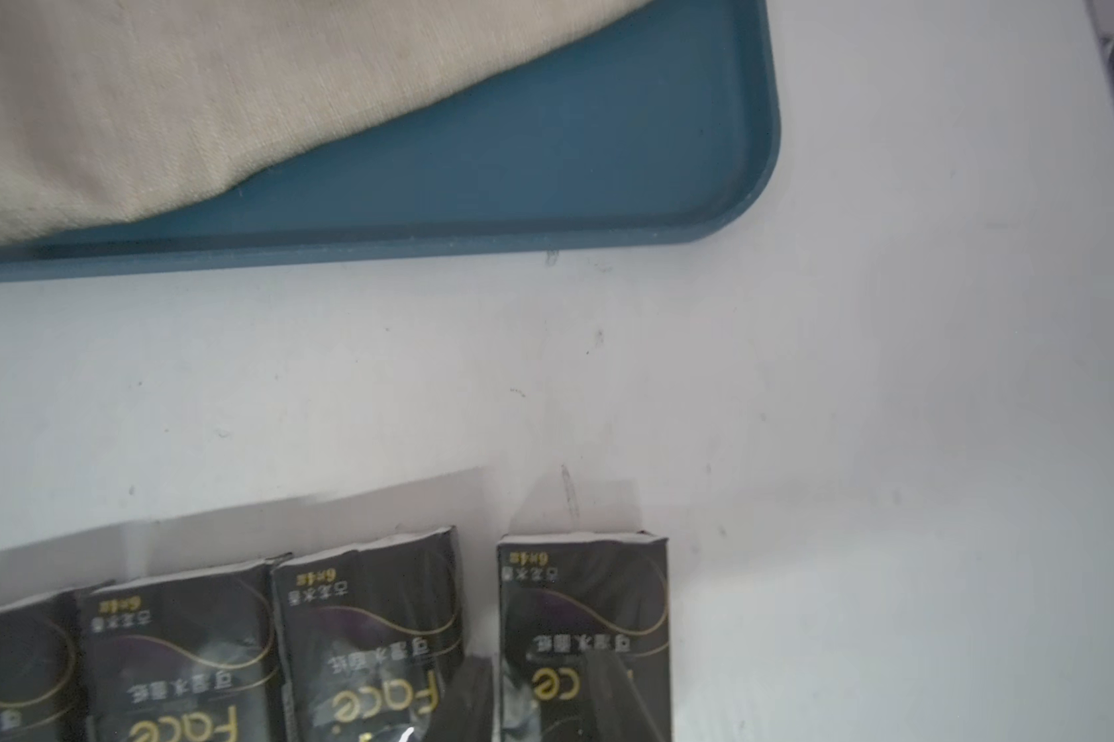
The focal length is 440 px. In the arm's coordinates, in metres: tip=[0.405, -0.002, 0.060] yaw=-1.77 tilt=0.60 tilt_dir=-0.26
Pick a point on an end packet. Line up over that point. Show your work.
End packet: at (582, 604)
Spot straight below the gripper: (511, 627)
Error right in the picture ≈ 0.019 m
Error up in the picture ≈ 0.006 m
Picture right, in the arm's axes = (cos(yaw), sin(yaw)) = (cos(-1.77), sin(-1.77)) = (-0.198, -0.980)
Picture up, in the arm's axes = (-sin(yaw), cos(yaw)) = (0.980, -0.198)
Move = error right × picture right + error up × picture up = 0.019 × (-0.198, -0.980) + 0.006 × (0.980, -0.198) = (0.002, -0.020) m
Goal = tip + move = (0.405, -0.002) + (0.002, -0.020) = (0.407, -0.022) m
Distance to move = √(0.002² + (-0.020)²) = 0.02010 m
Already lined up (within 0.02 m)? 0.02010 ≥ 0.02, so no
